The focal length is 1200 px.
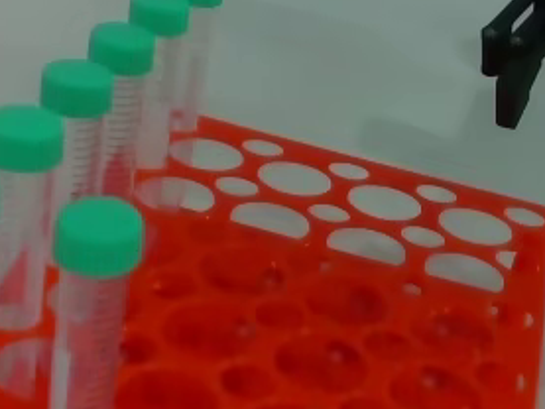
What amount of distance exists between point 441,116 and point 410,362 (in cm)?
31.2

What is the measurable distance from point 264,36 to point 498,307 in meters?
0.343

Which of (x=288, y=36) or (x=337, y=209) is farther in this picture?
(x=288, y=36)

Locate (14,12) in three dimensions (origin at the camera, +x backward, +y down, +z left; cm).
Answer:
(-67.9, -10.7, 14.3)

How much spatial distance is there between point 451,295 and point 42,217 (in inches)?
5.71

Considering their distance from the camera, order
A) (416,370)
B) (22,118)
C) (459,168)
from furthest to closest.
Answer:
(459,168) → (416,370) → (22,118)

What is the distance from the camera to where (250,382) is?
0.360 metres

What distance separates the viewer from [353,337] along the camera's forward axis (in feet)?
1.247

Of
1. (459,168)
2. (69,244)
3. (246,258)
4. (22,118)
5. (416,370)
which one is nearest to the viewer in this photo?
(69,244)

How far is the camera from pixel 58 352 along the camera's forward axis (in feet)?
1.028

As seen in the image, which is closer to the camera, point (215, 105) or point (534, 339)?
point (534, 339)

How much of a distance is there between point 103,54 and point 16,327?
0.293 feet

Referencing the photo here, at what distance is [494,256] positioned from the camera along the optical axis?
434mm

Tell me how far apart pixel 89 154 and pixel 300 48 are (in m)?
0.352

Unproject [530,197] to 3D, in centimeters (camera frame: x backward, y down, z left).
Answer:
(-60.1, -0.3, -13.1)

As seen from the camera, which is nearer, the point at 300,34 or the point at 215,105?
the point at 215,105

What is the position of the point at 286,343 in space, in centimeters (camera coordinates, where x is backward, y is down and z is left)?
(-37.4, 4.3, -0.4)

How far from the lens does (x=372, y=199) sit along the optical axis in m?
0.565

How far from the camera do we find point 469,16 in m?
0.815

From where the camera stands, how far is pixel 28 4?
69.3 centimetres

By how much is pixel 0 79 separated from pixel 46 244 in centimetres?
27.2

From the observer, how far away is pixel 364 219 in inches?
17.51

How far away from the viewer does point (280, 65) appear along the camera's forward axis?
685 mm
